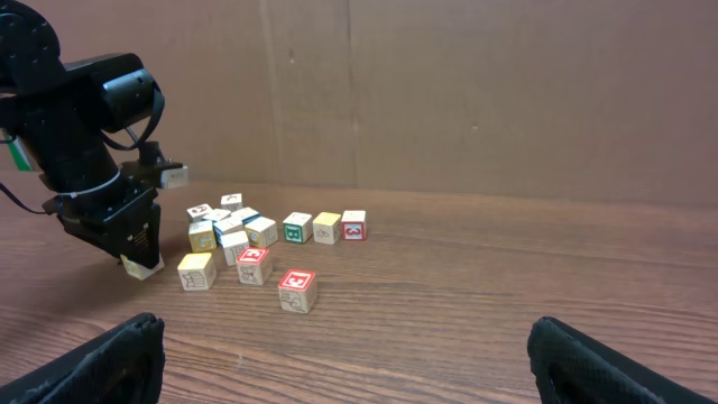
Looking at the image, how far left or right of the fingertips is the green-faced cube at (297, 222)?
(A) right 8.0 centimeters
(B) left 8.0 centimeters

(B)

What forward distance along the tool axis separates the fingertips from the green-faced cube at (297, 222)?
(A) 24.7 centimeters
(B) 35.7 centimeters
(C) 17.1 centimeters

(B)

Distance of the red-faced cube at (355, 217) from the lens?
(A) 49.0 centimeters
(B) 22.5 centimeters
(C) 4.8 centimeters
(D) 10.4 centimeters

(A)

